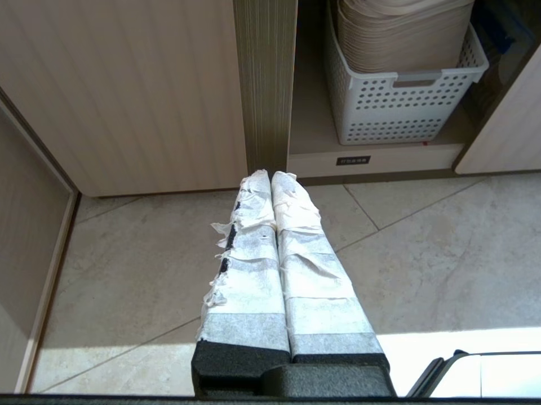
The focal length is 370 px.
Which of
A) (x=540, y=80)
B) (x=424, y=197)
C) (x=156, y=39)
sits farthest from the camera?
(x=424, y=197)

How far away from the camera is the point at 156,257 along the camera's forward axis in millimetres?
777

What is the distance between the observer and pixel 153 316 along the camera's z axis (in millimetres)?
706

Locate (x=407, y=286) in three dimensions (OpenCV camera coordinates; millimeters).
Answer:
(272, 168, 751)

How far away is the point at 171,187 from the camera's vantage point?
0.821m

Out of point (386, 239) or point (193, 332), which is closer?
point (193, 332)

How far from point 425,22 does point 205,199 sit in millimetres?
560

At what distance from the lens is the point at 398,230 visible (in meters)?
0.822

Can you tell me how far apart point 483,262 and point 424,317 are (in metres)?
0.184

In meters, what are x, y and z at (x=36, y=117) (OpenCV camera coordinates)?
(-0.425, -0.156, 0.623)

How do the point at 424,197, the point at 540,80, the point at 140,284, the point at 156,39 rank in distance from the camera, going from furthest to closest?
the point at 424,197
the point at 140,284
the point at 540,80
the point at 156,39

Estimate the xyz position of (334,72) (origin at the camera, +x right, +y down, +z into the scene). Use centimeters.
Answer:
(13.4, -27.9, 79.1)

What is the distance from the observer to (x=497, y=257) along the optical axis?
783 millimetres

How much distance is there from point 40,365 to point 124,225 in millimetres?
327

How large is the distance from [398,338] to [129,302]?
530 millimetres

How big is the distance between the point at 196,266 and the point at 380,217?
16.71 inches

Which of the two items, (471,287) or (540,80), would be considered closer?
(540,80)

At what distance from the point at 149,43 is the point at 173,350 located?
539 millimetres

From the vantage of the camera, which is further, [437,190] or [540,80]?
[437,190]

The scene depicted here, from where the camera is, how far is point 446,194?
0.874 meters

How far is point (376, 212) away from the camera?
847 mm

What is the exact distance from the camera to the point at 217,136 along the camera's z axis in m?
0.693

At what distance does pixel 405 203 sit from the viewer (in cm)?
86.0
